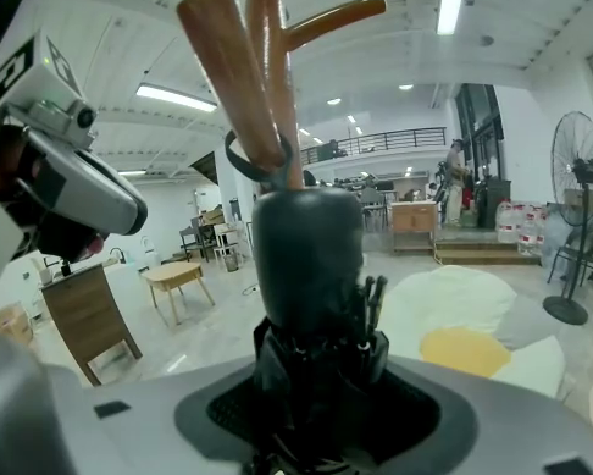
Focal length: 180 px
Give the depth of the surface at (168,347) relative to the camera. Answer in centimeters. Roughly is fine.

Roughly 122 cm

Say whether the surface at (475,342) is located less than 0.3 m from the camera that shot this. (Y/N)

N

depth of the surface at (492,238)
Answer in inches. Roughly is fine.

Roughly 67 in

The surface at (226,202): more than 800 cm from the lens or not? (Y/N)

N

